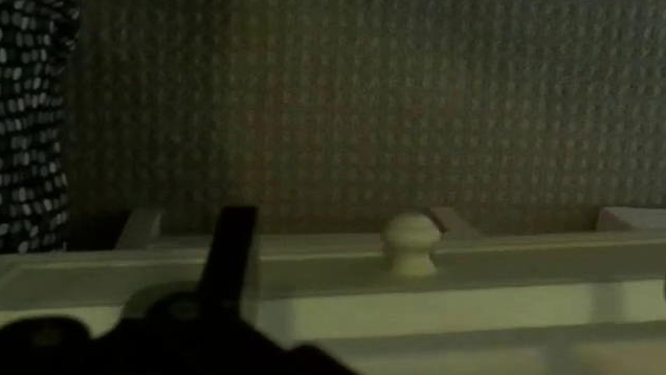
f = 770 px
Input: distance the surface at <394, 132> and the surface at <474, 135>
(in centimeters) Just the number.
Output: 8.6
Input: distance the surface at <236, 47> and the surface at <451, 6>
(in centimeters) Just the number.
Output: 22.3
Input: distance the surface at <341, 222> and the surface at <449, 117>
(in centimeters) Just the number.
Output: 15.9
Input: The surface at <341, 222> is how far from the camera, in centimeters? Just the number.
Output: 82.3
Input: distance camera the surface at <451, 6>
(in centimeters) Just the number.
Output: 77.7
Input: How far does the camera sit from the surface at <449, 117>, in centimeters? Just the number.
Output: 80.6
